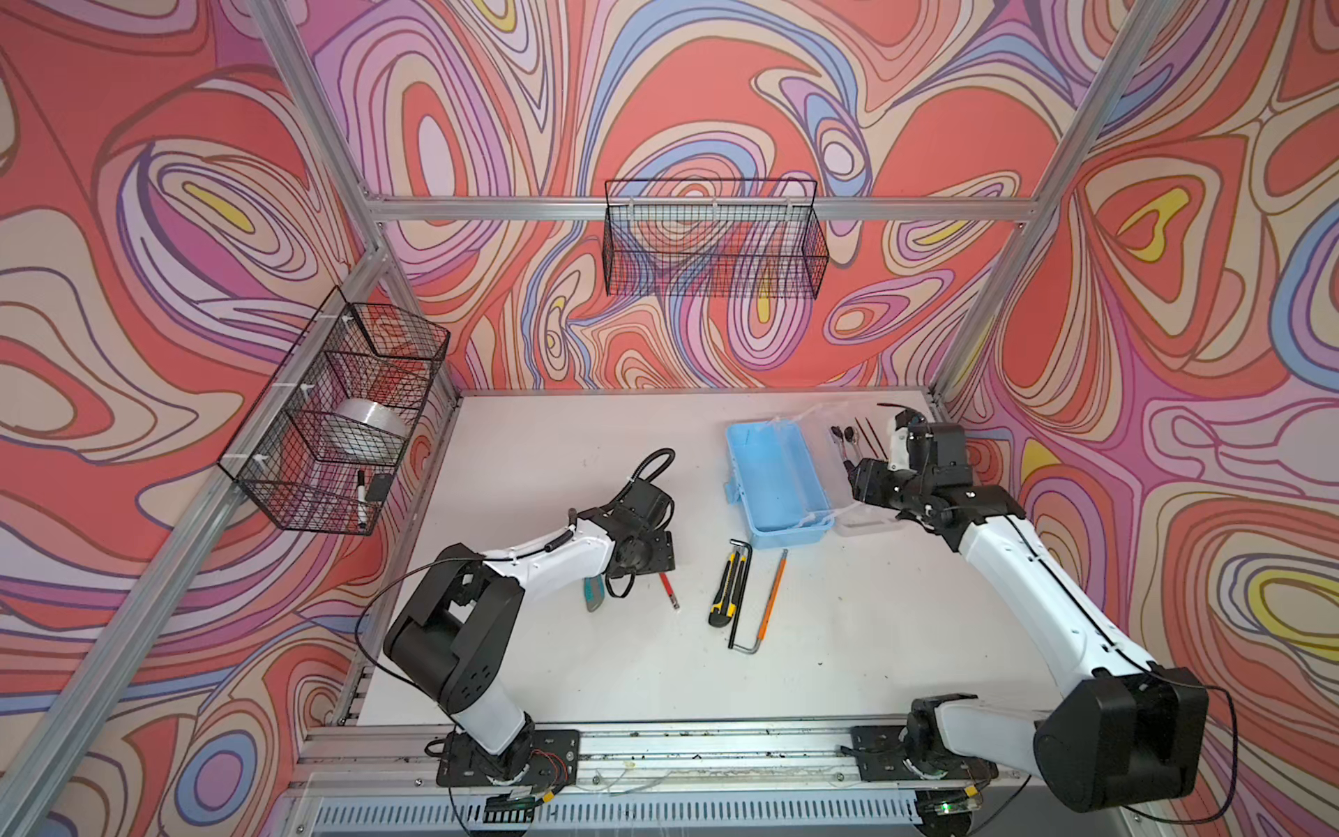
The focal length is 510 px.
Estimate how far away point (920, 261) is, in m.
1.036
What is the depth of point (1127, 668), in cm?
41.8
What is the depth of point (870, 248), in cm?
102.0
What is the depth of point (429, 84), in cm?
79.2
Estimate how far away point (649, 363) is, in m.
1.221
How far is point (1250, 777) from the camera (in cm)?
60.2
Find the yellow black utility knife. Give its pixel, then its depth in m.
(724, 605), 0.887 m
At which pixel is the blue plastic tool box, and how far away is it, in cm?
(780, 499), 104.1 cm
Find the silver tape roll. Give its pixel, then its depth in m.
(357, 414), 0.749 m
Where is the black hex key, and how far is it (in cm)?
(747, 564), 94.7 cm
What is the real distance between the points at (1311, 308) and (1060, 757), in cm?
54.7
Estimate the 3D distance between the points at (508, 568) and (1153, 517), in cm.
85.5
